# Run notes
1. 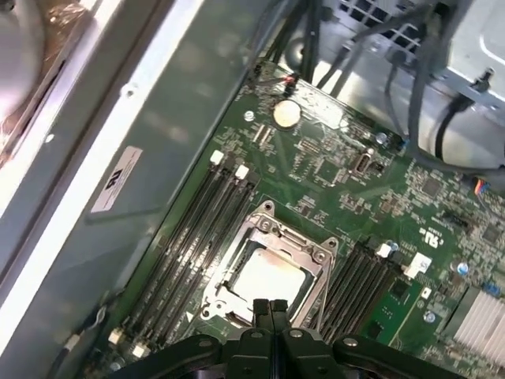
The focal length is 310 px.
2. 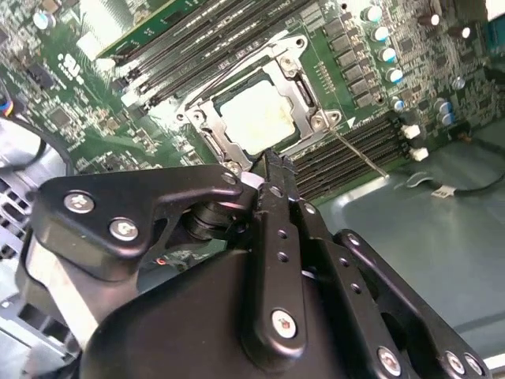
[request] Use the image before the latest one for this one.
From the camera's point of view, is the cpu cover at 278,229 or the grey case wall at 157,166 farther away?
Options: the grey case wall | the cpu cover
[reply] the cpu cover
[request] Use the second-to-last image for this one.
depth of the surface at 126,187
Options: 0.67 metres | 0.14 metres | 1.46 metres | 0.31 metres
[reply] 0.14 metres
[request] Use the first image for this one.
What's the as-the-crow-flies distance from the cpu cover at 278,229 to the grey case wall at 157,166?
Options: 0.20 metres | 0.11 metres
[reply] 0.11 metres
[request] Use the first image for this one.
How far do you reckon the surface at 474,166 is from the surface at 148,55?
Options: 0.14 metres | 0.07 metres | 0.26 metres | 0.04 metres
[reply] 0.26 metres
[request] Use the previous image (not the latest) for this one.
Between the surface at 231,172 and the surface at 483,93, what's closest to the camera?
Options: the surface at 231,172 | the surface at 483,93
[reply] the surface at 483,93
